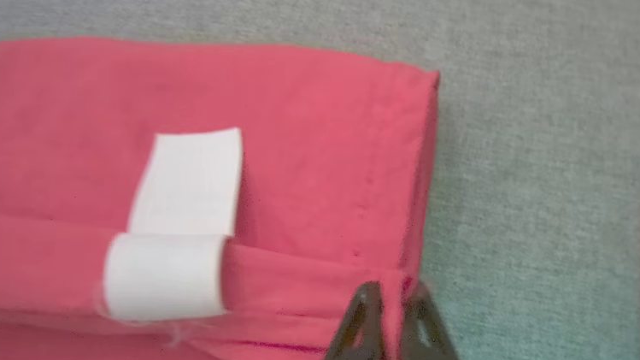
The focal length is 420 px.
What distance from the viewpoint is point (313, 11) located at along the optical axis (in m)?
0.174

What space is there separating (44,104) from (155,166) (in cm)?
4.9

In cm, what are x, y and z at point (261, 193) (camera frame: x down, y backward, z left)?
(0.4, -12.8, 1.7)

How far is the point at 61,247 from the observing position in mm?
115

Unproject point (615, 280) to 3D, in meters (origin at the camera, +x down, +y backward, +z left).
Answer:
(0.029, -0.110, -0.087)

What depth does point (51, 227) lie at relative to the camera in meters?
0.119

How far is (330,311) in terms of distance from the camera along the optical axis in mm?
100

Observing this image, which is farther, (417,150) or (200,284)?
(417,150)

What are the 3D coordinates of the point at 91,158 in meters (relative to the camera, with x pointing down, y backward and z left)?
(-0.006, -0.141, 0.068)

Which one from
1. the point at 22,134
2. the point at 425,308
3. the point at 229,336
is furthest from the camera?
the point at 22,134

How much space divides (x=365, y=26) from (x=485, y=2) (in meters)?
0.046

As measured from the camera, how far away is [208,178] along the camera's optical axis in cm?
12.6

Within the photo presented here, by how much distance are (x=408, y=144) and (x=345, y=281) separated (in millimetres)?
44

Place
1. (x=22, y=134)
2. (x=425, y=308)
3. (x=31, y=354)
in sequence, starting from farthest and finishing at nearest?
(x=22, y=134)
(x=31, y=354)
(x=425, y=308)

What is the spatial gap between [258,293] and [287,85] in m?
0.066

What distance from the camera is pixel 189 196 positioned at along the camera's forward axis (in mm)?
123

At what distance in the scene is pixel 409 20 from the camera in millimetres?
165

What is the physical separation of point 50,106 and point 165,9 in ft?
0.200

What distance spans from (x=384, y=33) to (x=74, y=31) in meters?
0.122

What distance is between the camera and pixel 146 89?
0.484 ft

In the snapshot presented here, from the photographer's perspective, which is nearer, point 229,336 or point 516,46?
point 229,336

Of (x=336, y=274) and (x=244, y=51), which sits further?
(x=244, y=51)

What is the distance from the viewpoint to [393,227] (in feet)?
0.368
